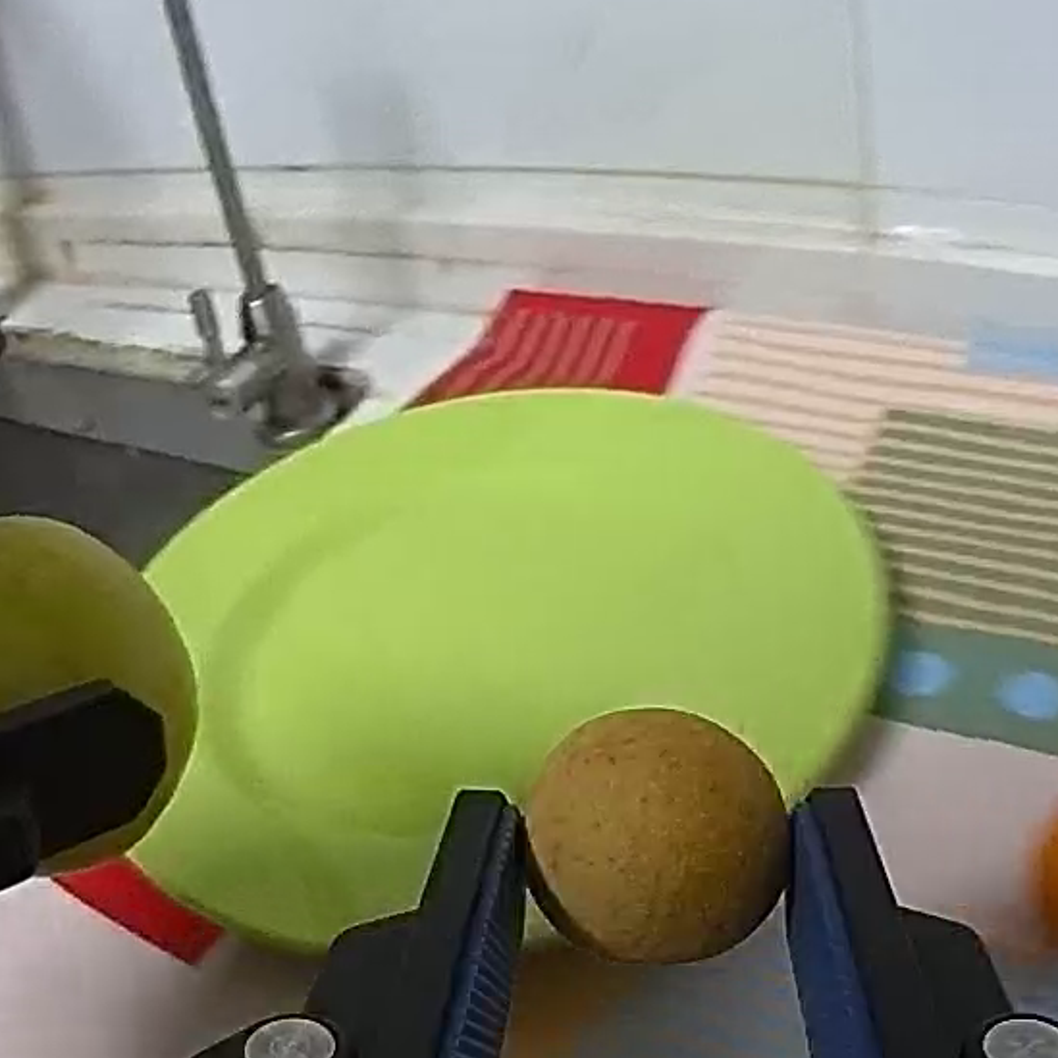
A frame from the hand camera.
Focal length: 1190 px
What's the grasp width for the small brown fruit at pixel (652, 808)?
About 26 mm.
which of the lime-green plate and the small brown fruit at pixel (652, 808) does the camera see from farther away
The lime-green plate.
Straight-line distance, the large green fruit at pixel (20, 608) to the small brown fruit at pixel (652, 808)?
About 89 mm.
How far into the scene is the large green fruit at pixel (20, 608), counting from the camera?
About 140 mm.
